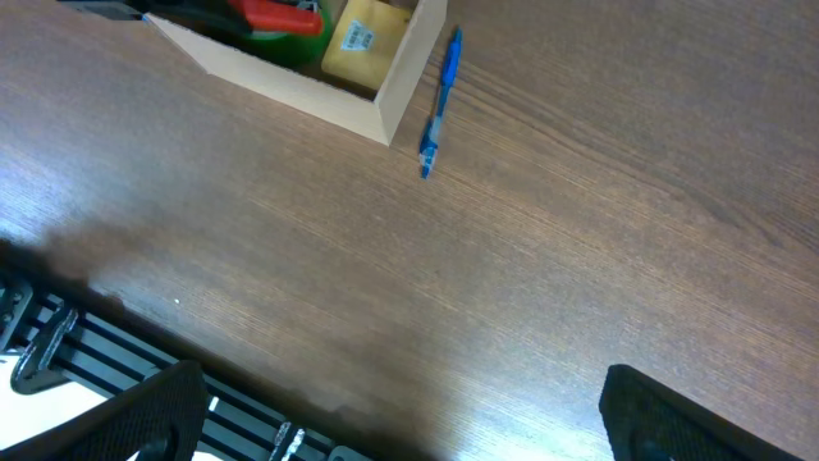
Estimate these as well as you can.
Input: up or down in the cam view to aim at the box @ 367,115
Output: Up
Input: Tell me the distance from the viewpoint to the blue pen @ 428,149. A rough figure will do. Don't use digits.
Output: Three hundred eighty millimetres
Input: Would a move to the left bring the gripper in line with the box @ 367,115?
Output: Yes
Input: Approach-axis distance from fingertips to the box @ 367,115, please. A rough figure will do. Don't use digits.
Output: Two hundred fifty-six millimetres
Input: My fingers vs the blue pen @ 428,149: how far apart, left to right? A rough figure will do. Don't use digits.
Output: Right: eighteen millimetres
